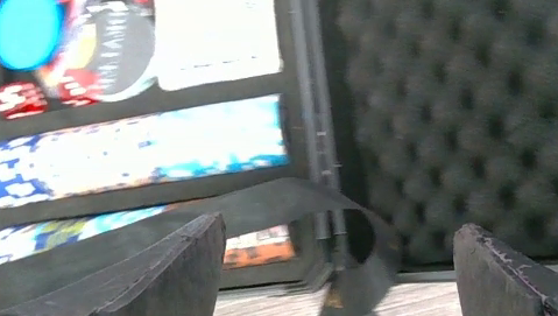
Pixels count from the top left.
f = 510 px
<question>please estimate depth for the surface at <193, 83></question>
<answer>0.292m</answer>
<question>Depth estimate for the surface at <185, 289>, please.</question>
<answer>0.118m</answer>
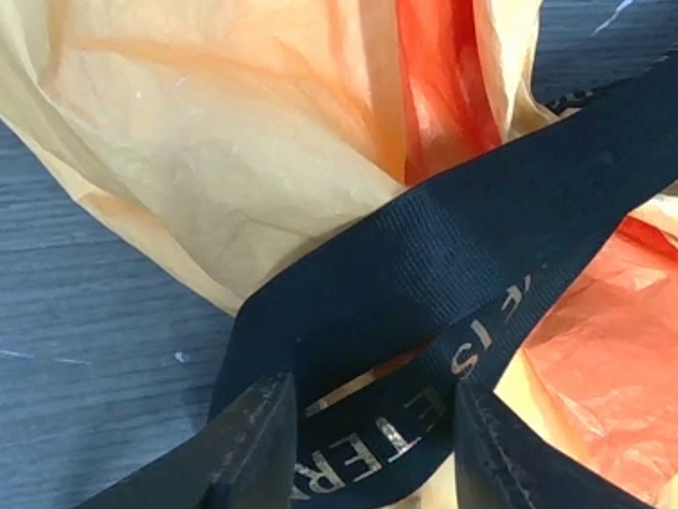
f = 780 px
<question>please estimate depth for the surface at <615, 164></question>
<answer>0.153m</answer>
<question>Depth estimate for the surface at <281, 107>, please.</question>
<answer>0.143m</answer>
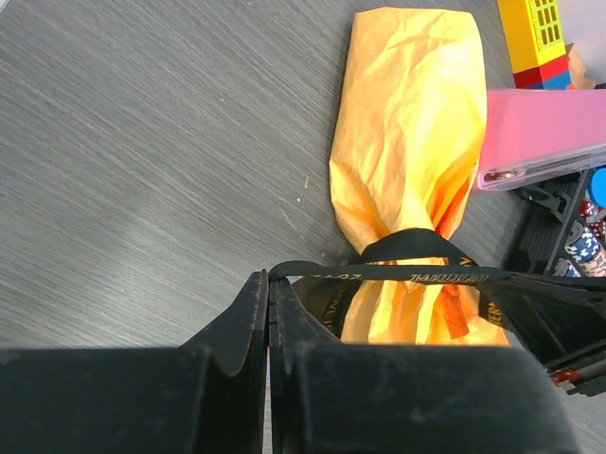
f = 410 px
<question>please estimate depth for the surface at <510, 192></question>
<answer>0.532m</answer>
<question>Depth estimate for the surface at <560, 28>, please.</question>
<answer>0.522m</answer>
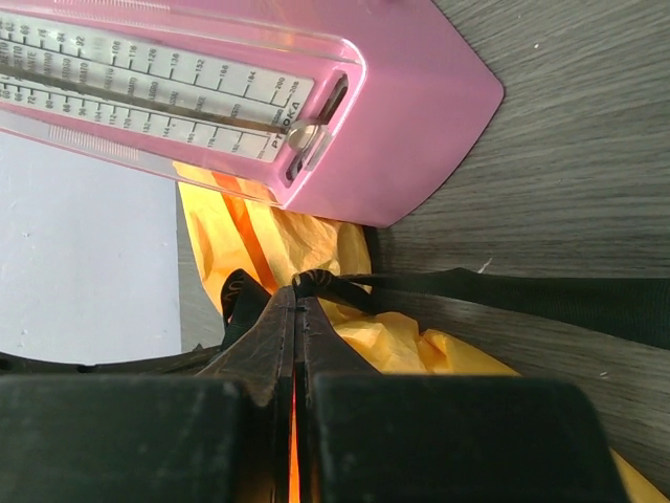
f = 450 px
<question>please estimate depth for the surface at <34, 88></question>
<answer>0.139m</answer>
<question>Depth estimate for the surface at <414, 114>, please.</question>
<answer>0.177m</answer>
